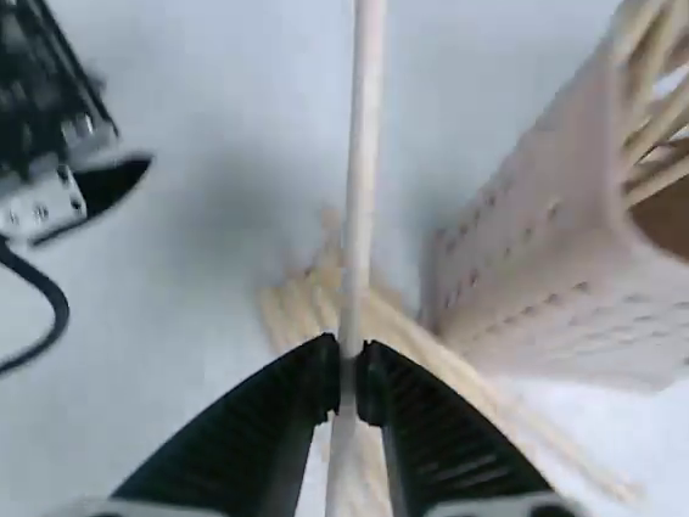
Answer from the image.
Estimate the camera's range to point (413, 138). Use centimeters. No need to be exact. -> It's 31 centimeters away.
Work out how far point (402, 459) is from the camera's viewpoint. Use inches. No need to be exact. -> That's 4 inches.
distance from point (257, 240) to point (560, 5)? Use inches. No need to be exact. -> My estimate is 10 inches.
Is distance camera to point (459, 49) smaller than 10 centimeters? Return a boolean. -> False
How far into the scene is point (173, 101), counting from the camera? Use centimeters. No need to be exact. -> Its depth is about 29 centimeters.
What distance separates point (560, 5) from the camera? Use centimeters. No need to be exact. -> I'd say 35 centimeters.
